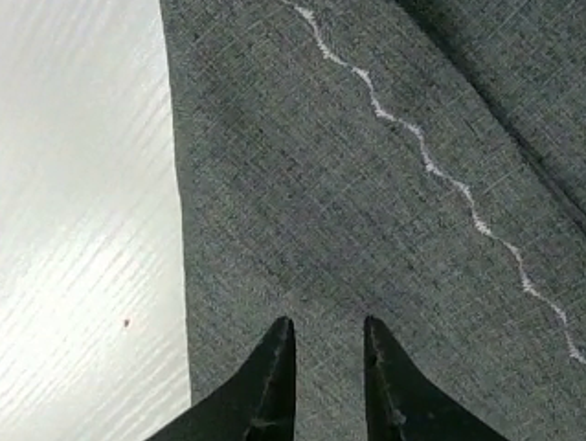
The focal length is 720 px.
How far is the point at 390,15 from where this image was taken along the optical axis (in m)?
0.183

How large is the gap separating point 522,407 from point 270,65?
129 mm

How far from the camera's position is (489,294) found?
0.704 feet

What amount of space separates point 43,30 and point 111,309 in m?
0.106

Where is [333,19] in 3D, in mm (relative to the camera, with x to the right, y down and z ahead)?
(11, -54, 192)

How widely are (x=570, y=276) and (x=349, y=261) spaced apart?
0.214 feet

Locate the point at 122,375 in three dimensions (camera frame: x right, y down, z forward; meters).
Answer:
(-0.068, 0.063, 0.293)

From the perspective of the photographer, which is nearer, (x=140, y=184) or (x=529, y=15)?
(x=529, y=15)

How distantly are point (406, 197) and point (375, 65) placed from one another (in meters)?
0.041

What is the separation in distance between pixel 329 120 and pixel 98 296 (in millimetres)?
130

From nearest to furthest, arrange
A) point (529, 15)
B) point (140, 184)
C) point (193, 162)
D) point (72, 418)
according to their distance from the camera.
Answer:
point (529, 15), point (193, 162), point (140, 184), point (72, 418)

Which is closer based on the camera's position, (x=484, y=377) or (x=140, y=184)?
(x=484, y=377)

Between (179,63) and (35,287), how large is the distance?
0.439 feet

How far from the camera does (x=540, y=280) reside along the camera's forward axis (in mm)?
205

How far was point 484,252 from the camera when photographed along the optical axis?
0.689 feet

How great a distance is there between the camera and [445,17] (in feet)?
0.646

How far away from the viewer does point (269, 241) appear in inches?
8.71

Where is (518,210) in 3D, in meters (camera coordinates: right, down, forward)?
(0.064, -0.003, 0.201)

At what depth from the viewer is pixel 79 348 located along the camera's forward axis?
0.298 m

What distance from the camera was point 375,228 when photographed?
21.8 cm

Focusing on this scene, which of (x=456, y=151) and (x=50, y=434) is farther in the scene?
(x=50, y=434)

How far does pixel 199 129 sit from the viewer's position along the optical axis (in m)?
0.212

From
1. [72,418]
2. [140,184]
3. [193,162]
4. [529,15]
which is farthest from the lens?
[72,418]
